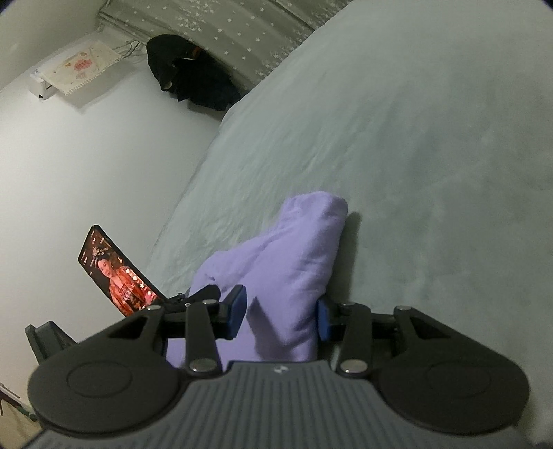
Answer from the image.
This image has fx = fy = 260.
<question>Which object lies further away from the lens, pixel (406, 155) or pixel (233, 79)? Reply in plain English.</question>
<answer>I think pixel (233, 79).</answer>
<question>Along the viewing direction, how far away is pixel (462, 48), in millimetres? Reply in plain English.</question>
<answer>Around 164 mm.</answer>
<question>If I'm looking through this camera, how far away is pixel (291, 129), in millimetres? Reply in plain English.</question>
<answer>I'd say 428 mm.</answer>
<question>How far away from the viewer does pixel (436, 35) sit, in millimetres? Reply in plain English.</question>
<answer>211 mm.</answer>
